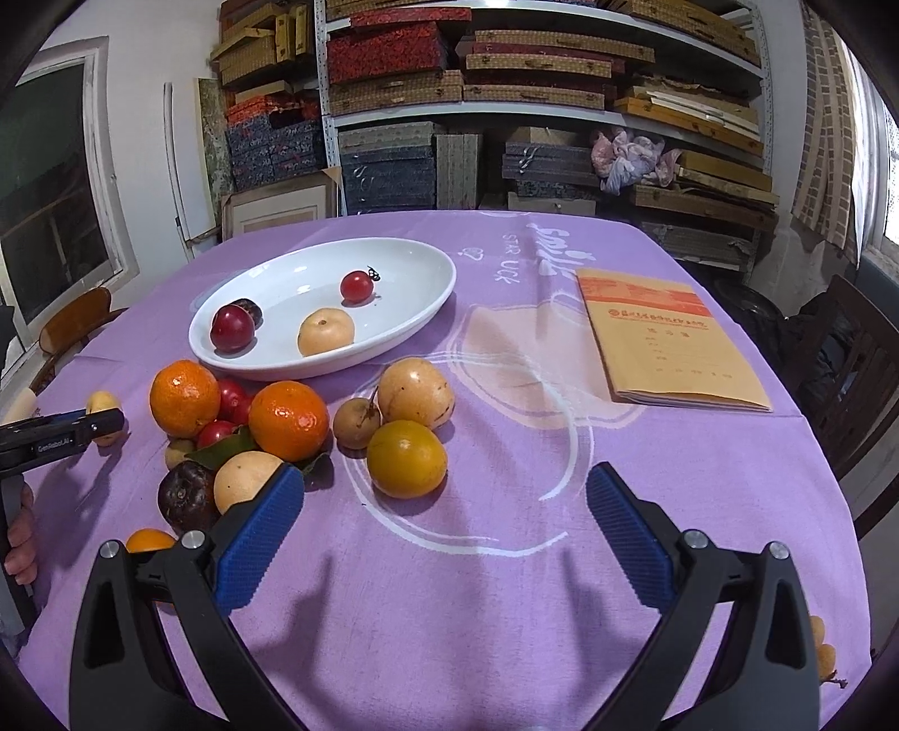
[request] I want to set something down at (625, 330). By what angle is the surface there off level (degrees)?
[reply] 3°
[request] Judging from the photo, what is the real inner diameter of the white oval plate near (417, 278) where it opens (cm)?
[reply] 24.7 cm
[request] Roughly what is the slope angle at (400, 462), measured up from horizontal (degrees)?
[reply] 39°
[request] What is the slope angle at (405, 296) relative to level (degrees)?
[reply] 4°
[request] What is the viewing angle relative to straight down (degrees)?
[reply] 52°
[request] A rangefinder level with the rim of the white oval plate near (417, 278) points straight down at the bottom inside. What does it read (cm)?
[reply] 2.9 cm
